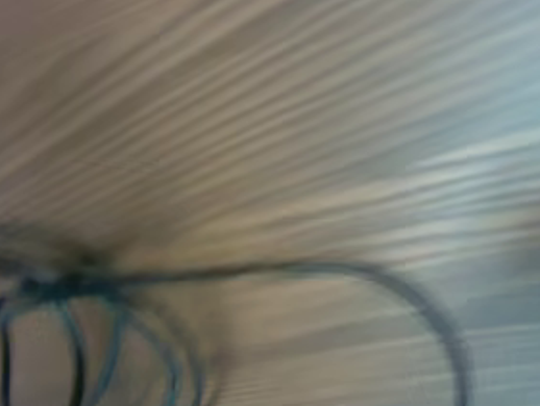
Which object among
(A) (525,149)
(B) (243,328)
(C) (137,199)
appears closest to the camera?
(A) (525,149)

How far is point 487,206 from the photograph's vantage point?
0.289 meters

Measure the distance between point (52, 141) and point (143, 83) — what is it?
0.076 m

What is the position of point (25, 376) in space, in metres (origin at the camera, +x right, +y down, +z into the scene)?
(-0.160, 0.117, 0.451)

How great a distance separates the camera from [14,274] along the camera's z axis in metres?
0.444

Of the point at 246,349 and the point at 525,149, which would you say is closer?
the point at 525,149

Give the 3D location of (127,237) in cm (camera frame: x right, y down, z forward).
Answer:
(-8.2, 2.2, 39.6)

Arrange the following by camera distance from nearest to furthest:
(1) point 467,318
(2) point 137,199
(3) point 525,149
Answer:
(3) point 525,149, (1) point 467,318, (2) point 137,199

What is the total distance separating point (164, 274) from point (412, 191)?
0.527 feet

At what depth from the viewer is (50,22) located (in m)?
0.404

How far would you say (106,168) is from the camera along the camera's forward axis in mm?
397

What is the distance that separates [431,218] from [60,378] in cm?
27.5

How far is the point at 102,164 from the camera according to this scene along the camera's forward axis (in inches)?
15.66

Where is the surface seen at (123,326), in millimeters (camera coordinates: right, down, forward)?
(-88, 77, 406)

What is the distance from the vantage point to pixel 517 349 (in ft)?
0.945

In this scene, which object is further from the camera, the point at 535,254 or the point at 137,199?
the point at 137,199

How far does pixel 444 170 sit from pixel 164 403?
228 mm

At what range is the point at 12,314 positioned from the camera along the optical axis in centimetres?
45.0

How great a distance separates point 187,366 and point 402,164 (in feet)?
0.598

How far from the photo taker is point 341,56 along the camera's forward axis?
318mm

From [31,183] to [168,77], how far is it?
0.400 feet

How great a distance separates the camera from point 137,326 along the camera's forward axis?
0.401 metres
